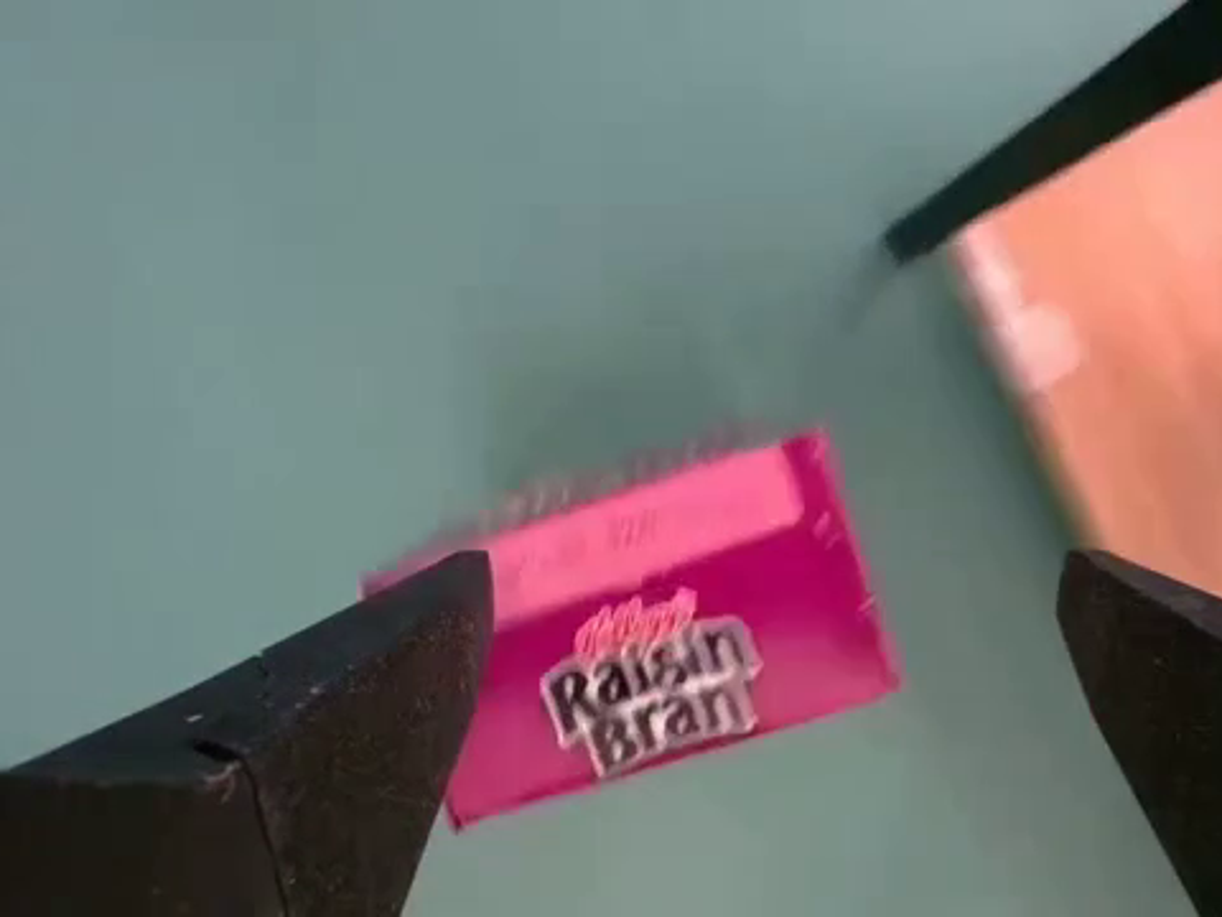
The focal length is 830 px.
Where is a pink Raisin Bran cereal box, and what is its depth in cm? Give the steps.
Position in the image: (691, 635)
Edges: (599, 498), (679, 759)
Apparent size = √((679 − 599)² + (759 − 498)²) = 273 px
Physical size ≈ 4.0 cm
Distance = focal length × physical size / apparent size = 830 × 4.0 / 273 = 12.2 cm
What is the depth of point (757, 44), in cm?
23.6
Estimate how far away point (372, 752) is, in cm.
7.7
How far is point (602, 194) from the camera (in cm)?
23.5
